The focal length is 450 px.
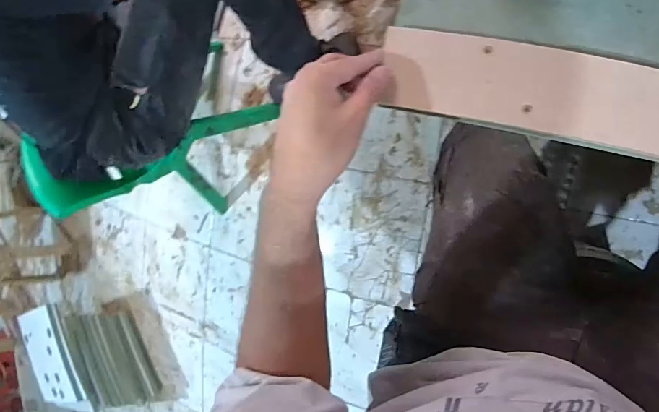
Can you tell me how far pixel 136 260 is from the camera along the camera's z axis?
4.640 feet

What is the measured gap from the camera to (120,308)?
145.6cm

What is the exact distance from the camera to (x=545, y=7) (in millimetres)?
303

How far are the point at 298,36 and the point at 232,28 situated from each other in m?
0.388

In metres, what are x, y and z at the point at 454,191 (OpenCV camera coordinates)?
(0.152, -0.017, 0.529)

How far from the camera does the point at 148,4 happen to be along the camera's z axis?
2.021ft

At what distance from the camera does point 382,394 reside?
444 mm

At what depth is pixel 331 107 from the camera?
30.6 centimetres

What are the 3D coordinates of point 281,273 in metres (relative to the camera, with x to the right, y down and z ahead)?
(-0.036, 0.051, 0.331)

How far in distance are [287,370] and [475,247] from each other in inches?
9.67

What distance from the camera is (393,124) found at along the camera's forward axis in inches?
39.23

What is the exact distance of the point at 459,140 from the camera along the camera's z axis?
0.592 metres

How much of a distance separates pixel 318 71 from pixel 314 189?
0.085 meters

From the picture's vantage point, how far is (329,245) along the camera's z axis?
1076 mm

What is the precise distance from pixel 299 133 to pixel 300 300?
132mm

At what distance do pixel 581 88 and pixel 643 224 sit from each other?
665mm

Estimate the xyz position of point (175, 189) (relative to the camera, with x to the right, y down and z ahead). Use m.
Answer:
(-0.477, -0.041, 1.311)

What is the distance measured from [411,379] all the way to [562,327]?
164mm
